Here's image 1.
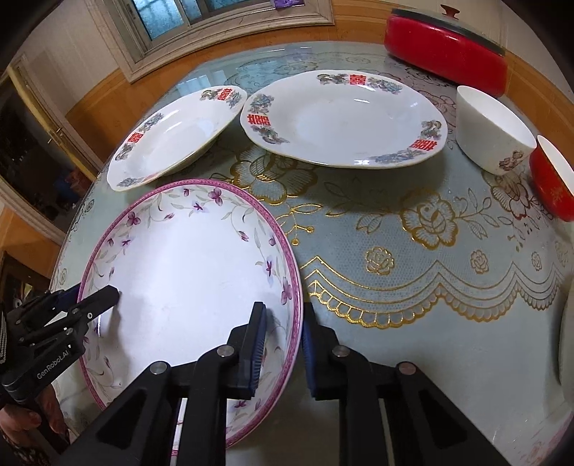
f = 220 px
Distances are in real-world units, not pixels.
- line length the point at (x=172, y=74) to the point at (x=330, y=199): 162.6cm
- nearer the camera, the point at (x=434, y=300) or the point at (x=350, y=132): The point at (x=434, y=300)
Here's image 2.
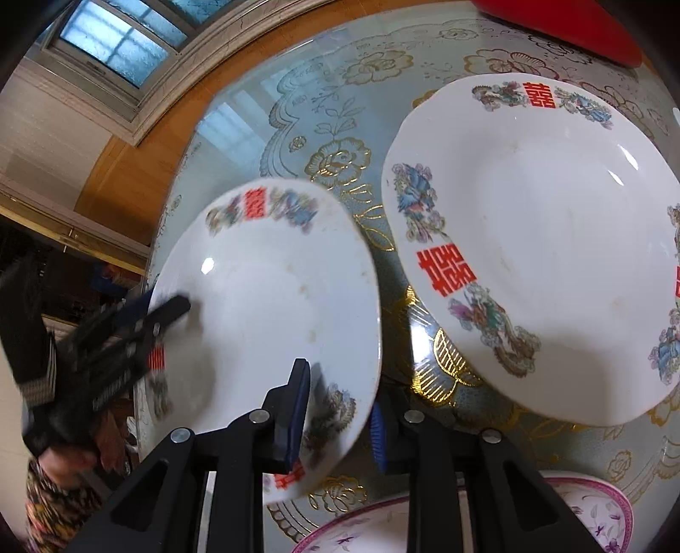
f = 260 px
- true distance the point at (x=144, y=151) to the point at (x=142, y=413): 160.7cm
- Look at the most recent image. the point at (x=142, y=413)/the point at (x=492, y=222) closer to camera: The point at (x=492, y=222)
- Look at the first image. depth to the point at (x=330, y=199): 17.5cm
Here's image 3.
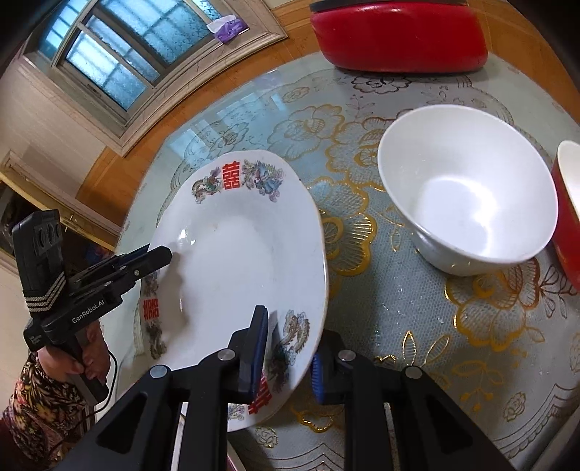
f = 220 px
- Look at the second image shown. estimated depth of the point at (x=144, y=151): 107.8cm
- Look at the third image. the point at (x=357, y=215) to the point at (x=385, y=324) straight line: 8.9cm
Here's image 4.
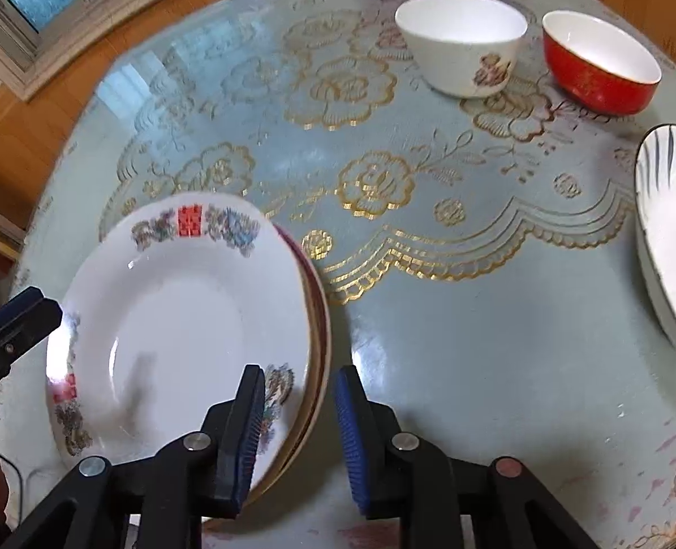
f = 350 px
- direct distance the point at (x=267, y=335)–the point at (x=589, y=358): 17.5cm
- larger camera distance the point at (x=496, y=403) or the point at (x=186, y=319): The point at (x=186, y=319)
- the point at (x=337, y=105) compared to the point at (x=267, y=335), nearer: The point at (x=267, y=335)
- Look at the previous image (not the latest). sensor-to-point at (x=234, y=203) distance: 16.5cm
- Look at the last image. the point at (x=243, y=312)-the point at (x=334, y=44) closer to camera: The point at (x=243, y=312)
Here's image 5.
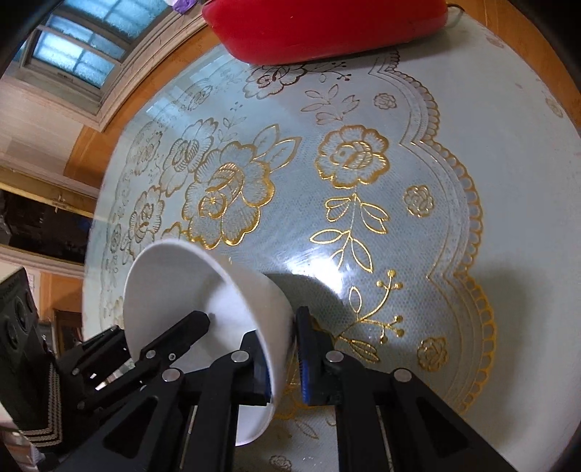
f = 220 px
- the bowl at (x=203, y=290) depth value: 14.4cm
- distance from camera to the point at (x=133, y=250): 26.9cm
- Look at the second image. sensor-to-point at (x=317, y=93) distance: 24.9cm
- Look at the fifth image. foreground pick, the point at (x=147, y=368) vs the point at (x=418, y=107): The point at (x=147, y=368)
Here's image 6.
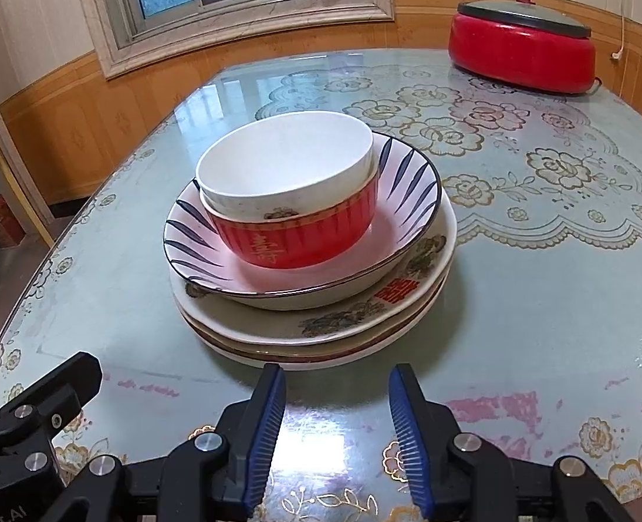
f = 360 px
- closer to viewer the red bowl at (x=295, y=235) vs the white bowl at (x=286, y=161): The red bowl
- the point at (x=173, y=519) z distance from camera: 5.0cm
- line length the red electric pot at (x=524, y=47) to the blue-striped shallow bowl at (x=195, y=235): 61.2cm
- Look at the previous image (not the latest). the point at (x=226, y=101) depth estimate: 23.3cm
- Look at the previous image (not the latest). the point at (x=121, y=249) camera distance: 29.6cm
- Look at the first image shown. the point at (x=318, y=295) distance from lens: 14.4cm
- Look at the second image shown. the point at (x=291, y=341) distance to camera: 14.1cm
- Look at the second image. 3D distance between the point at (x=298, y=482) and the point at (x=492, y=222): 16.1cm
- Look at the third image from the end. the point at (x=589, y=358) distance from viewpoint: 15.2cm
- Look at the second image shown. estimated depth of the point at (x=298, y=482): 9.4cm
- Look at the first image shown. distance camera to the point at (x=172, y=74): 100.2cm
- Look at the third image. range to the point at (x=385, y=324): 13.2cm
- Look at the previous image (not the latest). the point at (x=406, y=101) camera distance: 12.9cm
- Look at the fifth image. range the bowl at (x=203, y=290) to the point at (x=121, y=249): 26.7cm
